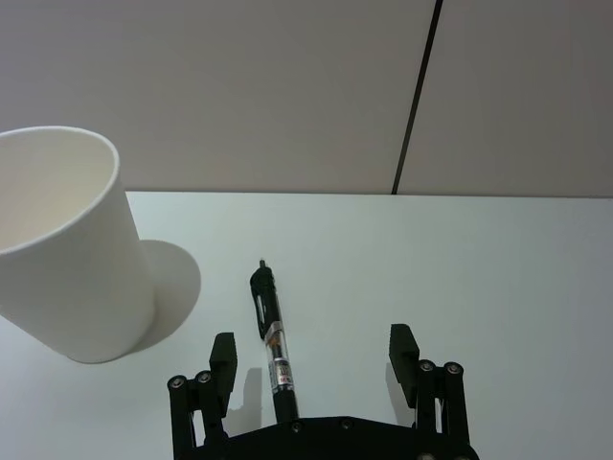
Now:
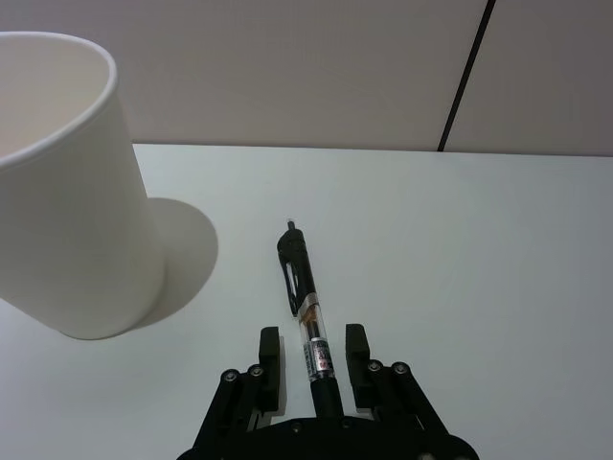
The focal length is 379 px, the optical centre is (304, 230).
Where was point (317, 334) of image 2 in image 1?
[280, 355]
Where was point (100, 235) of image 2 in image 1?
[104, 279]
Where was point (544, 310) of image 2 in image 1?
[472, 330]
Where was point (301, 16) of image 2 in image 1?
[267, 91]
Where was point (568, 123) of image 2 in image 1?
[497, 169]
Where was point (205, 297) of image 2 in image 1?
[189, 325]
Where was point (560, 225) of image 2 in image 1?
[491, 257]
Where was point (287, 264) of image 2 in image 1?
[258, 296]
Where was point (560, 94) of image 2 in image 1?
[487, 147]
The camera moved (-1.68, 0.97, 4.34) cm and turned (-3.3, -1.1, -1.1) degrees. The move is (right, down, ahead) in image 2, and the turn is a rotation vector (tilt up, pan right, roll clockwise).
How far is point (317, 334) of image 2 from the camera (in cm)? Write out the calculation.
Same point in image 1: (280, 355)
Lens distortion: small
With the camera's turn undone = (280, 355) rotated by (3.3, 1.1, 1.1) degrees = (286, 331)
Shift in x = 286 − 317 = -31 px
Pixels from centre = 286 − 304 = -18 px
Depth = (focal length × move right − pixels from centre × move ahead) / shift = (379 × (-1.68) − (-18) × 4.34) / (-31) = (-636.72 − (-78.12)) / (-31) = -558.6 / (-31) = 18.0 cm
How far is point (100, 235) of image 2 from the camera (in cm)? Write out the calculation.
Same point in image 1: (104, 279)
Lens distortion: small
With the camera's turn undone = (104, 279) rotated by (3.3, 1.1, 1.1) degrees = (114, 253)
Shift in y = 253 − 235 = 18 px
Pixels from centre = 253 − 230 = 23 px
Depth = (focal length × move down − pixels from centre × move ahead) / shift = (379 × 0.97 − 23 × 4.34) / 18 = (367.63 − 99.82) / 18 = 267.81 / 18 = 14.9 cm
